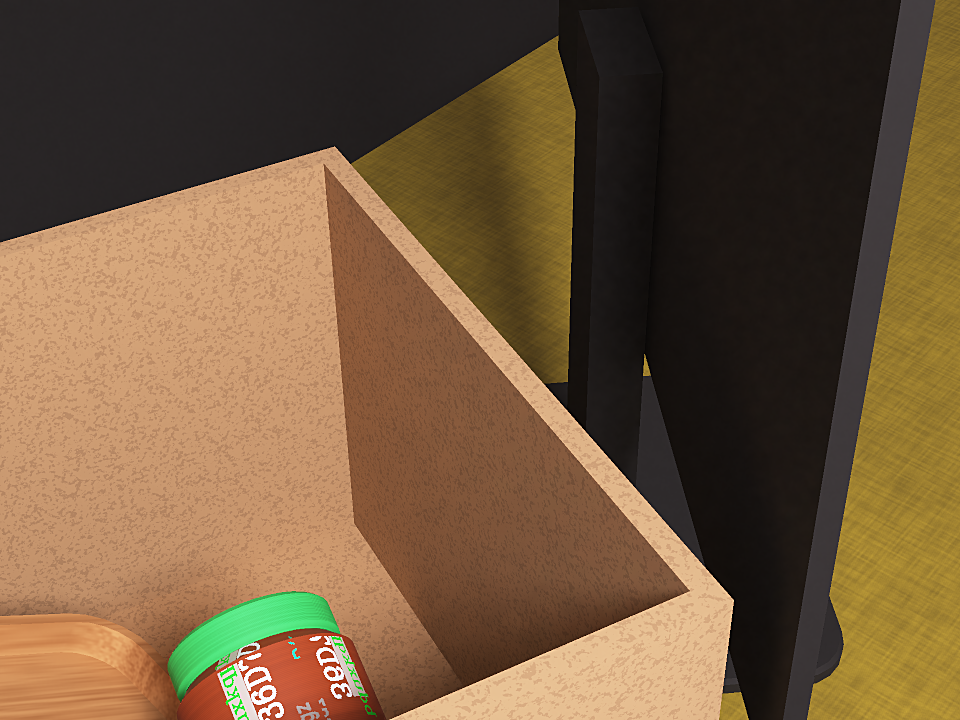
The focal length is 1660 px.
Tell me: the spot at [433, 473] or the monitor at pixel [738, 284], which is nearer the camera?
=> The monitor at pixel [738, 284].
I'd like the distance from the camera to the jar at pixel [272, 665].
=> 56.1 cm.
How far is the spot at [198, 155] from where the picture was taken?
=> 139.6 cm.
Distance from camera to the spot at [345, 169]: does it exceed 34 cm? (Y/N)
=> Y.
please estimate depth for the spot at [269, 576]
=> 81.8 cm.
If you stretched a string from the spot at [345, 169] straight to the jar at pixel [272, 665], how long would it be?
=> 23.3 cm.
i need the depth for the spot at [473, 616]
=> 71.8 cm.
